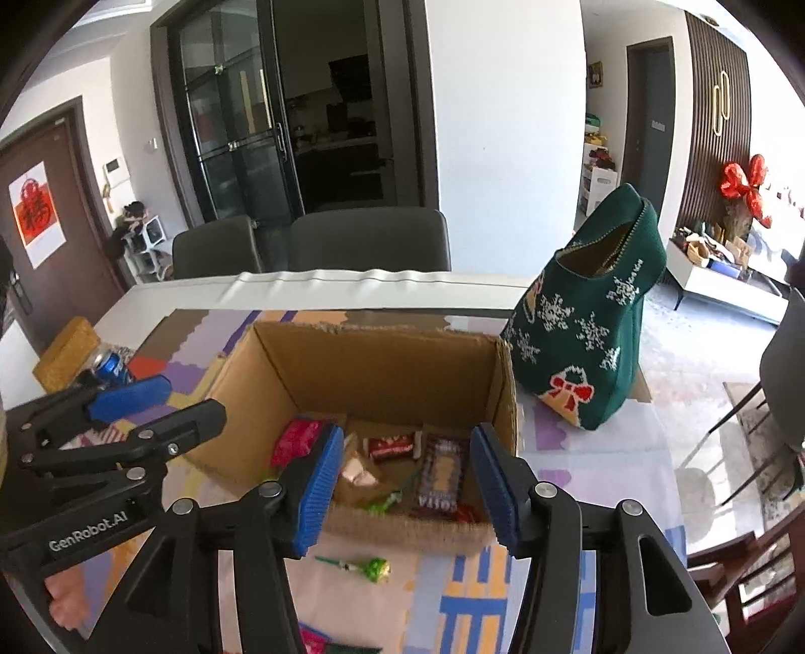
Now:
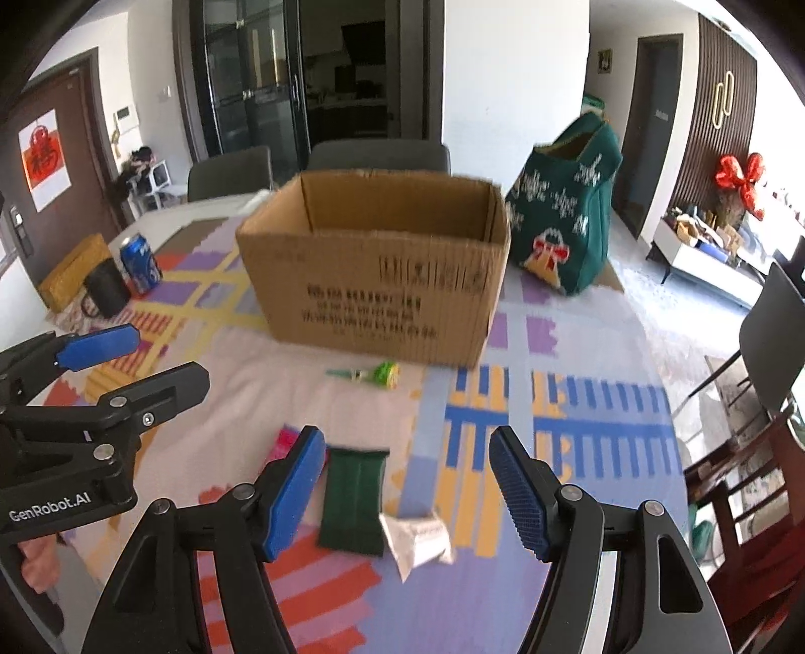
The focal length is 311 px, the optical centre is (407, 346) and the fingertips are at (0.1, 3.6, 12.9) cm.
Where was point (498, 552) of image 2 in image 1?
out of view
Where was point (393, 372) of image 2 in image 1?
[384, 571]
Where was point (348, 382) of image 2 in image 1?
[338, 571]
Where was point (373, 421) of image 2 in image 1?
[366, 614]
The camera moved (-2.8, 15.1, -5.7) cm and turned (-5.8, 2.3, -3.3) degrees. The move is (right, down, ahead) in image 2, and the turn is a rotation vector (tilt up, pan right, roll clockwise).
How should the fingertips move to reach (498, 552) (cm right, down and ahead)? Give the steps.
Match in image 1: out of view, so can't triangulate
Estimated depth ≈ 20.0 cm
Right of the camera ≈ 7.3 cm
Down from the camera ≈ 16.4 cm
Offset = (right, down, depth) - fingertips = (7.3, 16.4, 20.0) - (0.1, 3.6, 12.9) = (7.2, 12.8, 7.1) cm
Would closing now pinch that exact spot? no
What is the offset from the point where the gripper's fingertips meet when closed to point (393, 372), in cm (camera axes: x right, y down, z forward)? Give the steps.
Match in image 1: (384, 571)
Lens distortion: too large to triangulate
Estimated depth ≈ 29.5 cm
Right of the camera = (x - centre x) × depth / focal length = (393 - 407) × 29.5 / 311 = -1.3 cm
Down from the camera = (y - centre y) × depth / focal length = (372 - 346) × 29.5 / 311 = 2.5 cm
Offset = (right, down, depth) - fingertips = (-1.3, 2.5, 29.5) - (0.1, 3.6, 12.9) = (-1.4, -1.1, 16.6) cm
Would closing now pinch that exact spot? no
